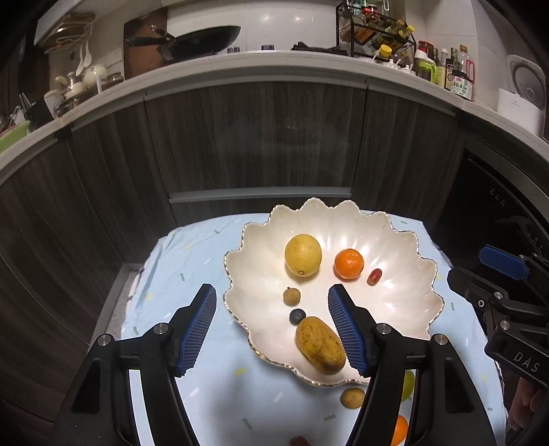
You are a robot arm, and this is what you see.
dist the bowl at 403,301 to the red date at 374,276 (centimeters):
5.9
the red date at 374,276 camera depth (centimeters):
28.3
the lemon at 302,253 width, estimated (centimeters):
5.1
